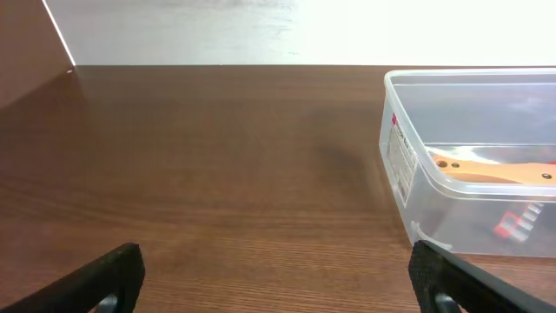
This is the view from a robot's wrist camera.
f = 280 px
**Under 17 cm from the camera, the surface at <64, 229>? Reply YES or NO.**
NO

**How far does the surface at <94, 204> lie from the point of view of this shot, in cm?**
about 31.6 cm

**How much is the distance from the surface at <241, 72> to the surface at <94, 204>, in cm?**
about 36.8 cm

